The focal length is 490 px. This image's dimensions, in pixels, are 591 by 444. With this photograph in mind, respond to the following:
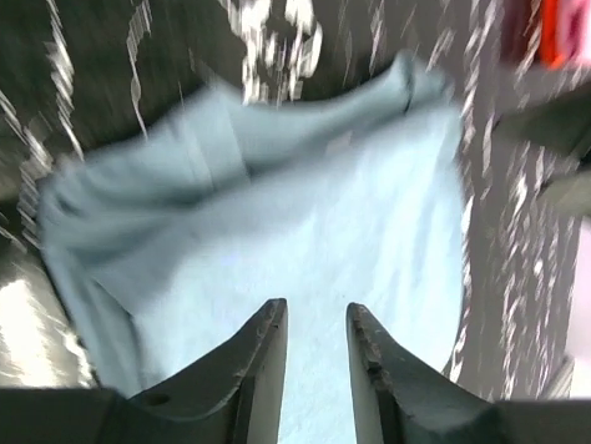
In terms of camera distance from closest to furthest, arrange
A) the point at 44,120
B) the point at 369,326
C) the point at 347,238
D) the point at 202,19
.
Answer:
the point at 369,326 → the point at 44,120 → the point at 202,19 → the point at 347,238

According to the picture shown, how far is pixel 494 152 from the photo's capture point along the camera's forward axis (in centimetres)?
44.0

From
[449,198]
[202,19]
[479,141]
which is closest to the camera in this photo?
[202,19]

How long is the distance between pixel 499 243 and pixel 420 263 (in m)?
0.217

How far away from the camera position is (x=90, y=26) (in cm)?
17.6

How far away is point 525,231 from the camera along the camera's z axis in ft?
1.748

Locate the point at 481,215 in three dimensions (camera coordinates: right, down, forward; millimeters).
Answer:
(172, -6, 441)

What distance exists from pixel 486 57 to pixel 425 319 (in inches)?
8.93

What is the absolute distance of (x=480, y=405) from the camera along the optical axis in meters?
0.070

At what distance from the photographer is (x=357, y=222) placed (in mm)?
249

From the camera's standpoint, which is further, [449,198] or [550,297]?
[550,297]

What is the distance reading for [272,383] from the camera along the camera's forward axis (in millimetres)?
108

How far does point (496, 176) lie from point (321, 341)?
0.957ft

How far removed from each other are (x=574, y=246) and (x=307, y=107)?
0.615 meters

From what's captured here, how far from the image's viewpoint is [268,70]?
0.236 m

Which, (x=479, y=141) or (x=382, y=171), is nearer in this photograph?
(x=382, y=171)

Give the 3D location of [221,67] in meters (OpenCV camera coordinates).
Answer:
(-0.032, -0.067, 0.217)

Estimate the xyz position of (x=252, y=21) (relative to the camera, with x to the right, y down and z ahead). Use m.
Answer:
(-0.019, -0.090, 0.226)

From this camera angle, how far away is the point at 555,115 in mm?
325

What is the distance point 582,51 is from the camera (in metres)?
0.457

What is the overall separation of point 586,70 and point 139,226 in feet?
2.057

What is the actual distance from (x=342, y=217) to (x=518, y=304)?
410 millimetres
